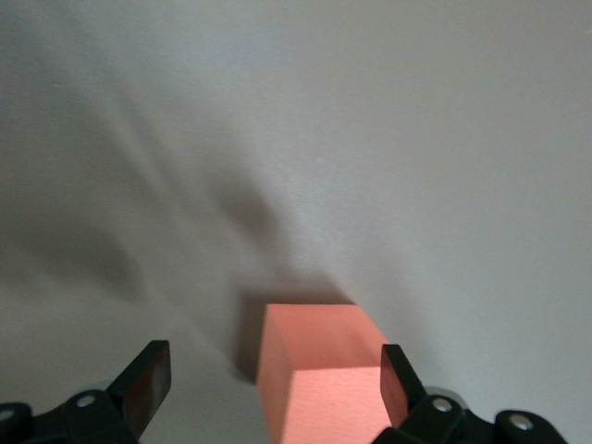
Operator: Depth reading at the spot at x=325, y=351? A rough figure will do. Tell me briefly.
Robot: It's about 18 centimetres away.
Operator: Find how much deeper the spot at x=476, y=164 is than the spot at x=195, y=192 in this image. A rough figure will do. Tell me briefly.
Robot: I'd say 4 centimetres.
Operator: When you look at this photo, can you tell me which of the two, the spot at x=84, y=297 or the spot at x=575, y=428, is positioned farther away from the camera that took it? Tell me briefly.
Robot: It's the spot at x=575, y=428.
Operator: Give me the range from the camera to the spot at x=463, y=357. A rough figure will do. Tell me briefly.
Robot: The spot at x=463, y=357 sits about 27 centimetres away.
